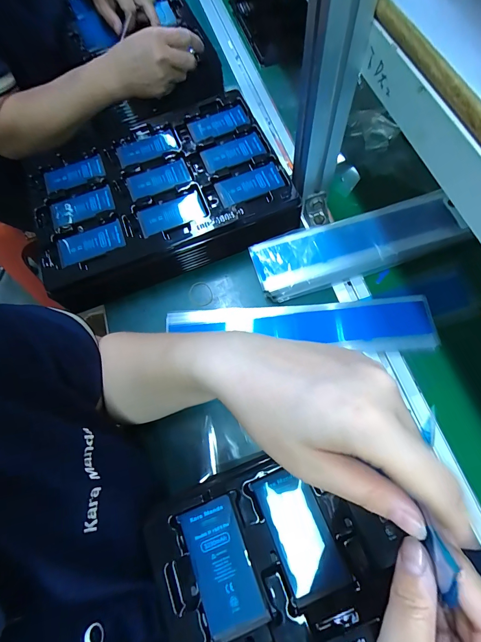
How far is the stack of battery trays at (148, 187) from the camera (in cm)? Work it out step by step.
Edges: (41, 271), (290, 178)
Actual size ≈ 38.0 cm
Apparent size = √((290 − 41)² + (271 − 178)²) = 266 px
Focal length ≈ 320 px
Distance = focal length × actual size / apparent size = 320 × 38.0 / 266 = 45.7 cm
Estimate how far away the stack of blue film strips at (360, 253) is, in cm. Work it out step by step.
Edges: (257, 278), (459, 213)
Actual size ≈ 27.4 cm
Apparent size = √((459 − 257)² + (278 − 213)²) = 212 px
Distance = focal length × actual size / apparent size = 320 × 27.4 / 212 = 41.4 cm
